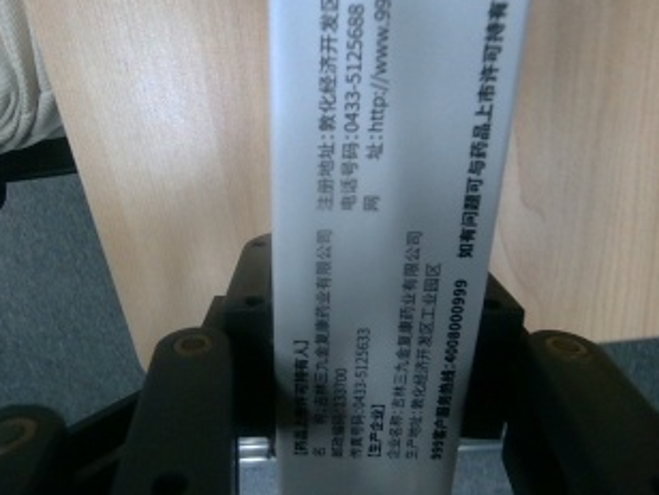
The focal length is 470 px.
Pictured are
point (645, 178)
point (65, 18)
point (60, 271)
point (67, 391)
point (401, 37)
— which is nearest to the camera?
point (401, 37)

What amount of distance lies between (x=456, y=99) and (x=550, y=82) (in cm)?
22.2

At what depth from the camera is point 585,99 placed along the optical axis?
24.9 cm

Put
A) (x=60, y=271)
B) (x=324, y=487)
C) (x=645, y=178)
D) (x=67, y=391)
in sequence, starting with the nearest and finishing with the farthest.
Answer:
1. (x=324, y=487)
2. (x=645, y=178)
3. (x=60, y=271)
4. (x=67, y=391)

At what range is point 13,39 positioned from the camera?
257 mm

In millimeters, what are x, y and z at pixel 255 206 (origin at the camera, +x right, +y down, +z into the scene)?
(-42, -23, 263)

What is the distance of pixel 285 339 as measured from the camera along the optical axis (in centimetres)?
6.9

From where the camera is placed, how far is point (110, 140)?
0.805 feet

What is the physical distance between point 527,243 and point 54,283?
0.94 metres

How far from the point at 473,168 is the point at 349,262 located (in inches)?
0.80

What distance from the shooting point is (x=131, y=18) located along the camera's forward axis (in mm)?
224

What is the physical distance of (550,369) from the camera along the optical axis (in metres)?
0.07

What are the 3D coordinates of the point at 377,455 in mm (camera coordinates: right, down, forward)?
(8, 35, 77)

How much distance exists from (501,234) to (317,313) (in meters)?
0.23

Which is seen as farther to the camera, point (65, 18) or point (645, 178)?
point (645, 178)

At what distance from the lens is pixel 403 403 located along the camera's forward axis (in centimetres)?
7.4

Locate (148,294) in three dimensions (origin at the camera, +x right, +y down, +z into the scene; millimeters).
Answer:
(-112, 29, 282)

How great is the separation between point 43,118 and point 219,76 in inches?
5.81

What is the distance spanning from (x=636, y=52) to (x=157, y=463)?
286mm

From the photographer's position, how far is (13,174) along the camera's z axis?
413mm

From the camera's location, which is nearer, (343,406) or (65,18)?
(343,406)

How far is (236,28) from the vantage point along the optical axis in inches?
8.99

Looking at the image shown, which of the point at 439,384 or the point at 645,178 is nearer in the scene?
the point at 439,384
